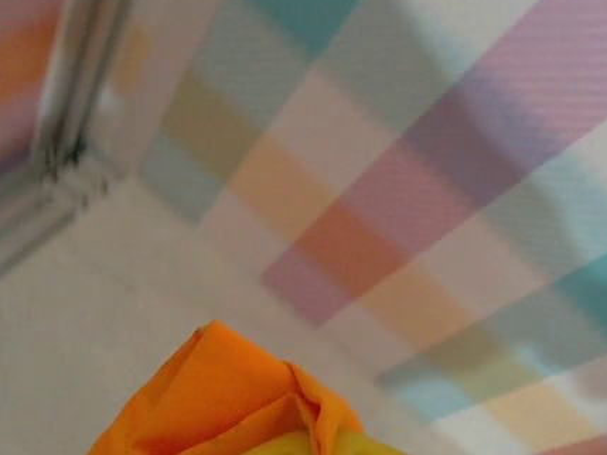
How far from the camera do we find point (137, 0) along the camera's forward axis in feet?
1.564

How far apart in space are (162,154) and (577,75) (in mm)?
389

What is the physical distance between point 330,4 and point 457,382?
39.1 cm

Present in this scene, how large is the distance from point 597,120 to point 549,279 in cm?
14.3

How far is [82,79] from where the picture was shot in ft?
1.751

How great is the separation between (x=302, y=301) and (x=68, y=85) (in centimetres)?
31.7

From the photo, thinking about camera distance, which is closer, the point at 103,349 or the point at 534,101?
the point at 534,101

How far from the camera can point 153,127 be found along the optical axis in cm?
55.7

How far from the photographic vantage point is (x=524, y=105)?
15.00 inches

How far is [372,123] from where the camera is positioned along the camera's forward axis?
17.46 inches

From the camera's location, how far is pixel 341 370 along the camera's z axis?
61.2 cm

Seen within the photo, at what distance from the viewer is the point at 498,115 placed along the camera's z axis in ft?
1.290

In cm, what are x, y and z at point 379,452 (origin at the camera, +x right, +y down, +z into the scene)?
(1.1, 3.3, 8.0)

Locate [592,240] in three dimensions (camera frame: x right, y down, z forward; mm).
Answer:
(220, 10, 415)

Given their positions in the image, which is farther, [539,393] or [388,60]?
[539,393]

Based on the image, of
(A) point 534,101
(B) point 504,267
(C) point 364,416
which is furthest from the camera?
(C) point 364,416

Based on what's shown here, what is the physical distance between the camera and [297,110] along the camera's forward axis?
469 mm

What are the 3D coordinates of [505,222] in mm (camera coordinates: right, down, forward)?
(162, -4, 440)

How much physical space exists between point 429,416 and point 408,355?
9.8 cm

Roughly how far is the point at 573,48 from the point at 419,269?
9.04 inches

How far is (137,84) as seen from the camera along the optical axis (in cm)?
53.2

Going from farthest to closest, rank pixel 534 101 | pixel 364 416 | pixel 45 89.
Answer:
pixel 364 416, pixel 45 89, pixel 534 101
